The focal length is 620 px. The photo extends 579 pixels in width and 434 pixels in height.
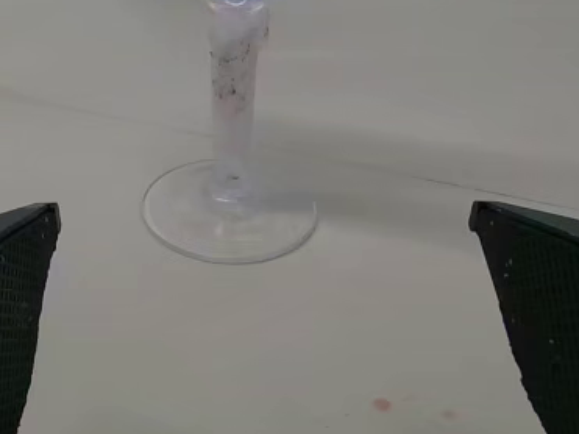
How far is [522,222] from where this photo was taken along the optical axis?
96mm

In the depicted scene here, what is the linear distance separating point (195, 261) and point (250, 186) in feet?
0.129

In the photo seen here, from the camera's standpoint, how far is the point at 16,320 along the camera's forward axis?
79 mm

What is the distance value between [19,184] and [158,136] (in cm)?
7.0

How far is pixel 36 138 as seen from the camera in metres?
0.278

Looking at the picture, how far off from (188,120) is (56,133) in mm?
65

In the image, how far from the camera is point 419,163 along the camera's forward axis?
0.299 metres

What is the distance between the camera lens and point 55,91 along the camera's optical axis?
31.9 centimetres

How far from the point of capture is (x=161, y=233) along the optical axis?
9.22 inches

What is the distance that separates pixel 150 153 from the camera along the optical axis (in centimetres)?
27.8

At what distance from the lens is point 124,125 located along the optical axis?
295mm

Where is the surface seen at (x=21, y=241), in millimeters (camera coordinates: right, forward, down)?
(-37, 81, 3)

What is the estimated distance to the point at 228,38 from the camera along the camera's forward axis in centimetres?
18.9

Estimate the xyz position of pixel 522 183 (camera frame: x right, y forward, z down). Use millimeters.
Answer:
(104, 295, -16)

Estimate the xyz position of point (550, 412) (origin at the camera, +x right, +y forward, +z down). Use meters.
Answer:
(0.034, 0.088, 0.025)
